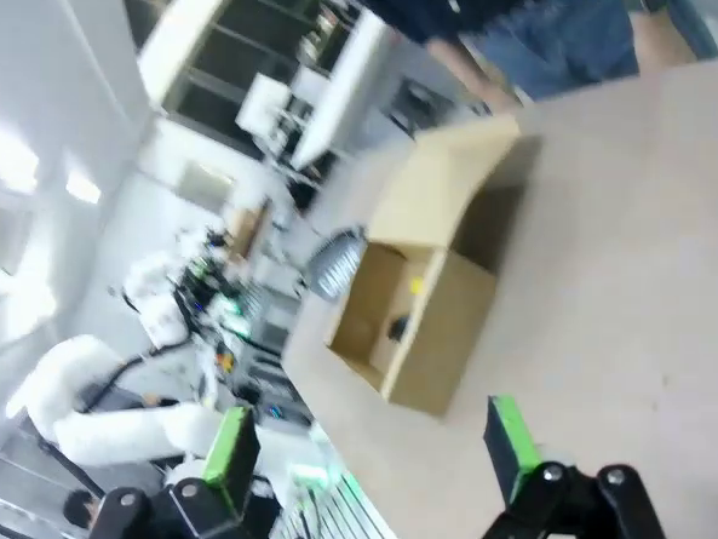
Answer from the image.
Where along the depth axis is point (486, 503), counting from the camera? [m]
approximately 0.376 meters
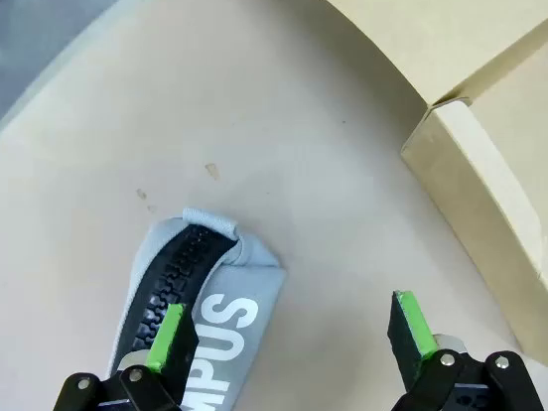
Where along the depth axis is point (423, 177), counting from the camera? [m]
approximately 0.220 meters
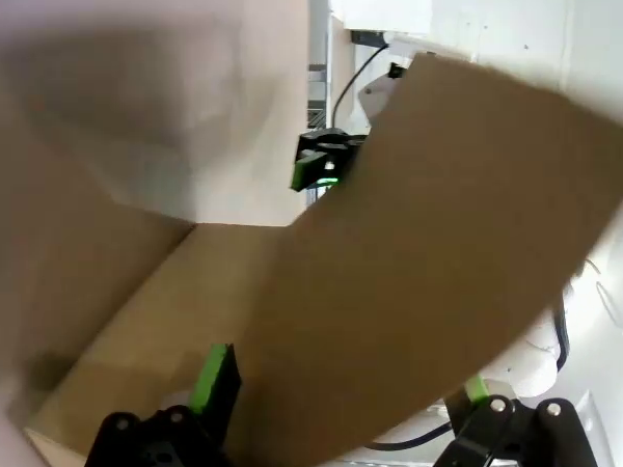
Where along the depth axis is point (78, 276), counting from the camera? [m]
approximately 0.185 meters
